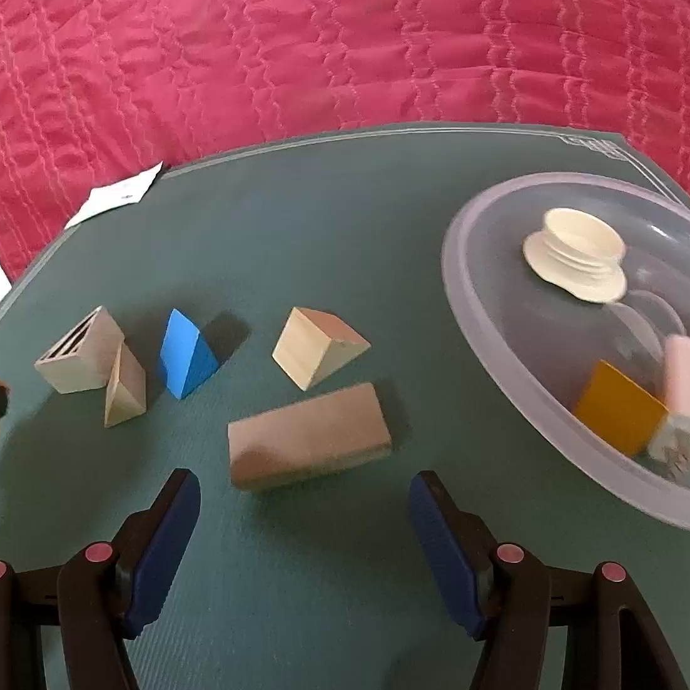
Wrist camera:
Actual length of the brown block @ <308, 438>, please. around 5.9 centimeters
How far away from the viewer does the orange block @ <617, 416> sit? Roughly 9.6 centimeters from the viewpoint.
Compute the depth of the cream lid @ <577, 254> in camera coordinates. It's about 15.1 centimeters away.
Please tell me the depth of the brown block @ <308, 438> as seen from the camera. The depth is 13.8 centimeters.
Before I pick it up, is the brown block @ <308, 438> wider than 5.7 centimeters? No.
